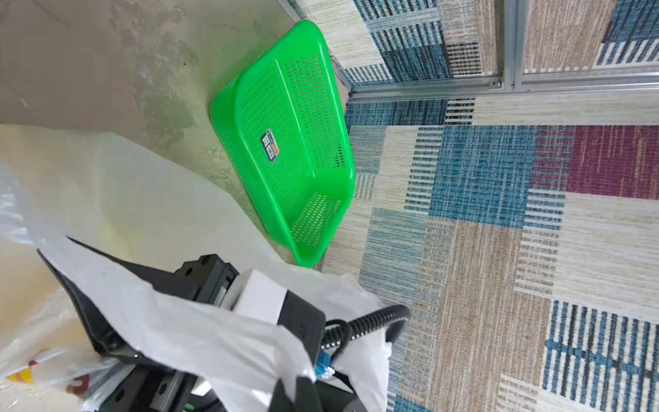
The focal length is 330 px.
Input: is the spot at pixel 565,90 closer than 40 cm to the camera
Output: No.
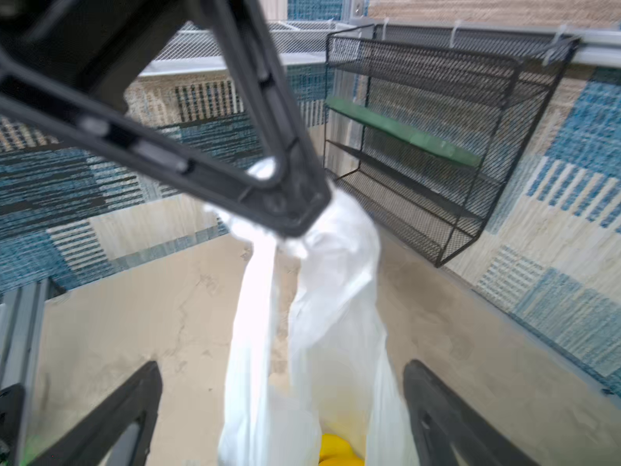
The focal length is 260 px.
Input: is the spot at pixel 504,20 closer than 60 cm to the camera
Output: Yes.
